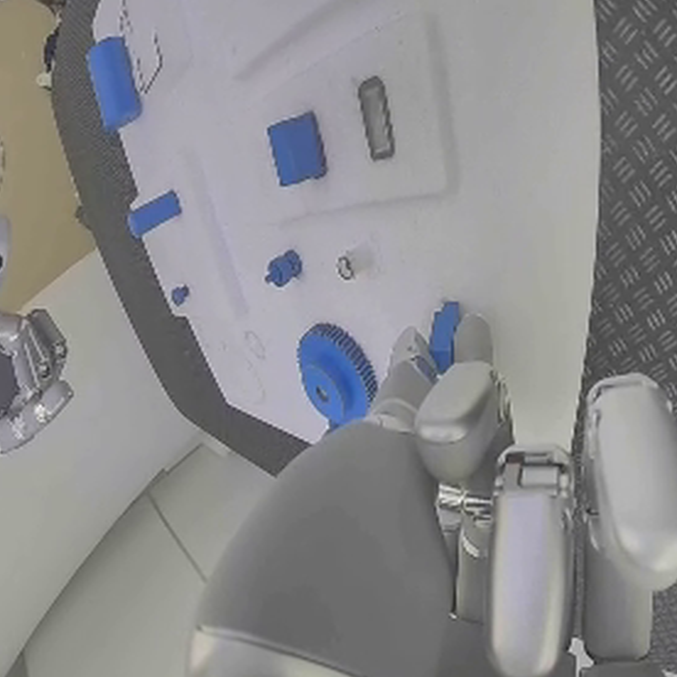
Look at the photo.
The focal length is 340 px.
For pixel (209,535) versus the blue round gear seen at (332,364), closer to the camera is the blue round gear seen at (332,364).
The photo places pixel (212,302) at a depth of 27 centimetres.
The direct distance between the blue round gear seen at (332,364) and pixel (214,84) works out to 15 centimetres.
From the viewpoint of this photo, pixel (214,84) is 17 centimetres away.
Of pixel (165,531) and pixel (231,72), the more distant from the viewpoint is pixel (165,531).
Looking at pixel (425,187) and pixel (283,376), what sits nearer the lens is pixel (425,187).
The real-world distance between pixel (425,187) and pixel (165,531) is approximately 138 centimetres.
